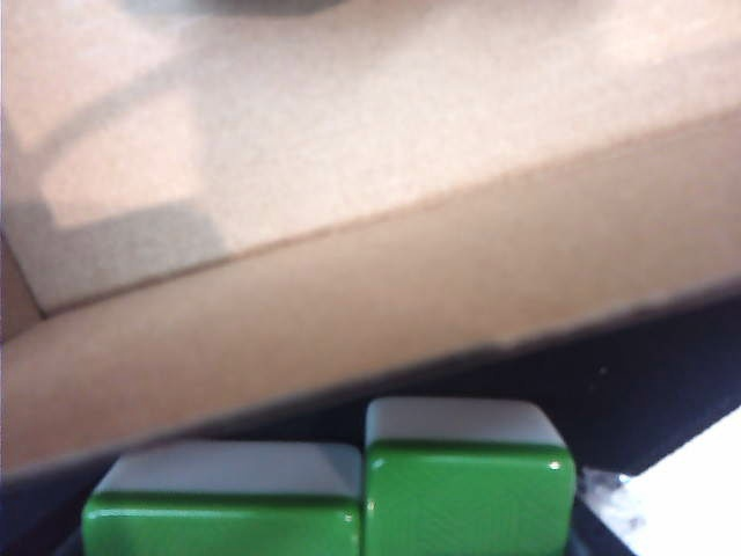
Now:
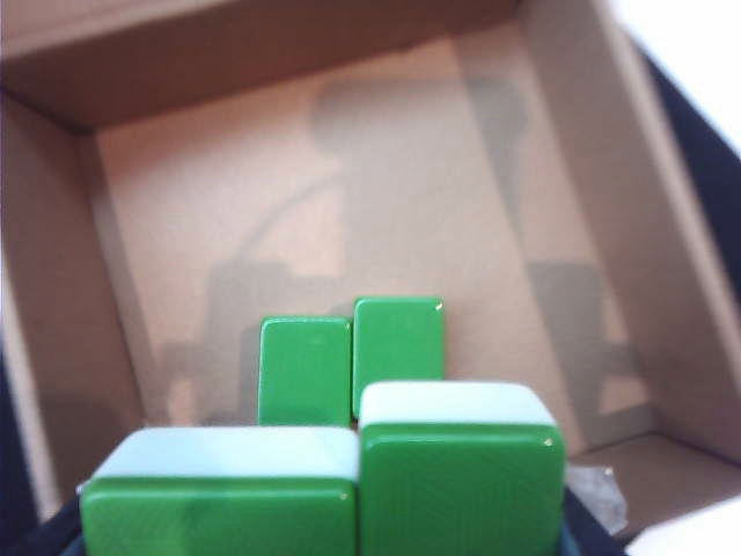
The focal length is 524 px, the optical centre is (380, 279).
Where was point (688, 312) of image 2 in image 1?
out of view
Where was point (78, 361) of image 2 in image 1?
out of view
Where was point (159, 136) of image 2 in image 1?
out of view
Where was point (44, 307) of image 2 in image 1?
out of view
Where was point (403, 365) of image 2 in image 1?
out of view
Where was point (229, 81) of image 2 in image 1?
out of view
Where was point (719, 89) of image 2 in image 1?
out of view
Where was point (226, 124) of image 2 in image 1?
out of view
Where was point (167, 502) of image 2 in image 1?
moved
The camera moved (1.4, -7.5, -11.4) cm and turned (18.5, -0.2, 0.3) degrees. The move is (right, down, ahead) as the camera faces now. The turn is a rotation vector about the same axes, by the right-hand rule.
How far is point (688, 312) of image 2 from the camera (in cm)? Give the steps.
Same point in image 1: out of view, so can't triangulate
Depth ~ 16.8 cm
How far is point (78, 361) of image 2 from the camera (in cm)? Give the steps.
Same point in image 1: out of view, so can't triangulate
Depth ~ 17.2 cm
